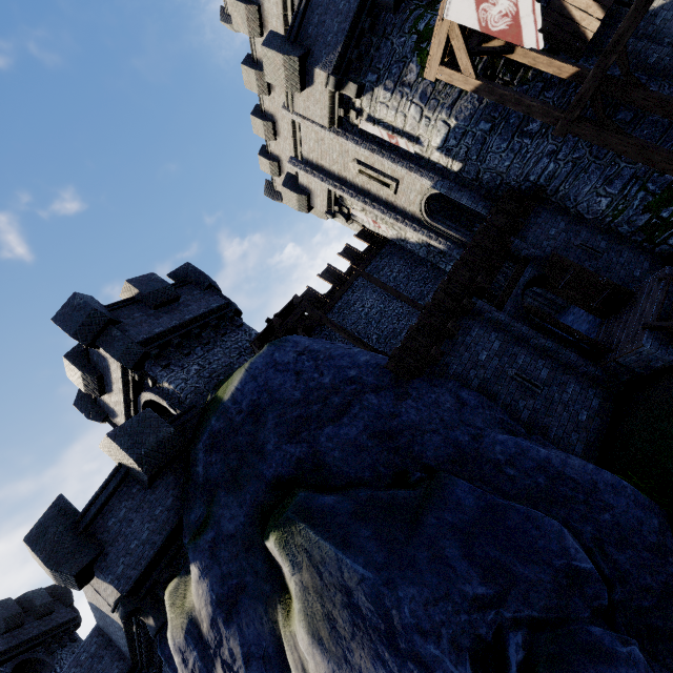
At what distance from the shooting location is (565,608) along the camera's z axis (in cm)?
475

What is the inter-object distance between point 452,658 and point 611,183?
46.4 ft

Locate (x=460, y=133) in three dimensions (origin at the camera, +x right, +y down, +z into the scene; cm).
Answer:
(475, -783, 1295)

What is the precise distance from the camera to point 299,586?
579cm

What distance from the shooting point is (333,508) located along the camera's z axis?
646 centimetres

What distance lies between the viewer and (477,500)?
20.7ft

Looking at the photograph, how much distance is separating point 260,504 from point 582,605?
6.04 meters

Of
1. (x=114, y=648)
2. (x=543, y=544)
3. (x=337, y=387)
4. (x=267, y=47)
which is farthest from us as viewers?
(x=114, y=648)

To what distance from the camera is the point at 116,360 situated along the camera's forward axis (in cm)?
1245

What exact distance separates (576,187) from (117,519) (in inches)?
725

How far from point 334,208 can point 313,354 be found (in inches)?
485

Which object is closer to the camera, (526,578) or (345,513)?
(526,578)

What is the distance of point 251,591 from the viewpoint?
6.75m

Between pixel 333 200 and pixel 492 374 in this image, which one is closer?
pixel 492 374

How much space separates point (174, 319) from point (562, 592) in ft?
48.1

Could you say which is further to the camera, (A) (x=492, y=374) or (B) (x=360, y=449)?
(A) (x=492, y=374)

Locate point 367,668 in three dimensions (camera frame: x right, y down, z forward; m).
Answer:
(0.44, 4.73, 4.79)

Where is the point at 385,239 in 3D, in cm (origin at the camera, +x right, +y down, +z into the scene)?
(300, -597, 2064)

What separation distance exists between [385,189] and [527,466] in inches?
554

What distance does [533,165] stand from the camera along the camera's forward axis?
12.3m

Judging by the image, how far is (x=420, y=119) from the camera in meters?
13.4

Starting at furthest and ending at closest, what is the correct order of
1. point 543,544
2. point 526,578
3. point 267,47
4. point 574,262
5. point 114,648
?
1. point 114,648
2. point 267,47
3. point 574,262
4. point 543,544
5. point 526,578

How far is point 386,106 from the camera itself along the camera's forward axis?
13820 millimetres
